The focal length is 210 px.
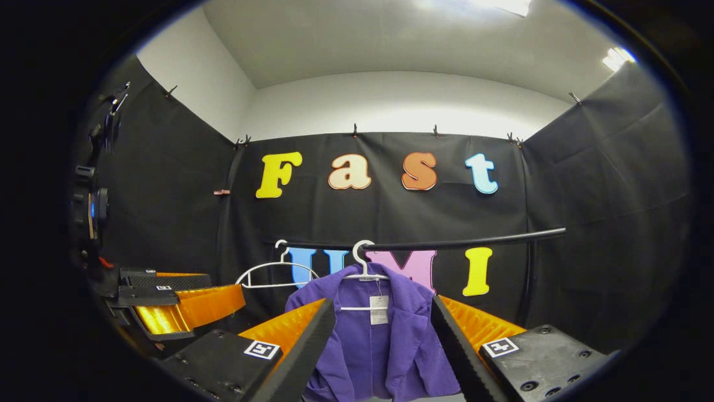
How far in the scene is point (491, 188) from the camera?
0.988 meters

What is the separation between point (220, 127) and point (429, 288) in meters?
2.075

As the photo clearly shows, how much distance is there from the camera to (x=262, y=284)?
943 mm

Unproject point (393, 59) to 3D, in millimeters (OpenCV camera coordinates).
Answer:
(329, -1674, 1650)

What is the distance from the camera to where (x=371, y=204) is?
1.029 metres

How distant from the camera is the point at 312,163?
44.81 inches

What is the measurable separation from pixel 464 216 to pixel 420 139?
1.882 ft

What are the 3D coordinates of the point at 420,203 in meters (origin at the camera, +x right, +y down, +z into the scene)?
(0.319, 0.015, 1.007)

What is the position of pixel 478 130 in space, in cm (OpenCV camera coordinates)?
(100.4, -68.6, 142.3)

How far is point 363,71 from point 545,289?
262.3 centimetres

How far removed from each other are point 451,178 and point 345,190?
1.893 feet

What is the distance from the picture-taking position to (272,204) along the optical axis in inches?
42.21

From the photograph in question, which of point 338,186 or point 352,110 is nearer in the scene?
point 338,186

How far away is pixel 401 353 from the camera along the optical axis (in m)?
0.355

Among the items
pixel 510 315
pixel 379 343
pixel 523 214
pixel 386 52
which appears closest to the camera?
pixel 379 343

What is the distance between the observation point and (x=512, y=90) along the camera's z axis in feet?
5.376

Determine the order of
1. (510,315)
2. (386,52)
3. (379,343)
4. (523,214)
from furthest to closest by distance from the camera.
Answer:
(386,52) > (523,214) > (510,315) > (379,343)

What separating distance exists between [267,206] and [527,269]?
4.881 feet

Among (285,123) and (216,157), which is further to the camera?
(285,123)

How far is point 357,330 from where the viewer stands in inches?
16.47

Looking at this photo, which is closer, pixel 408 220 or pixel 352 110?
pixel 408 220

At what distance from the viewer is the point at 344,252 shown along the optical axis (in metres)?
0.959

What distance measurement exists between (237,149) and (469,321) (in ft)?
5.045
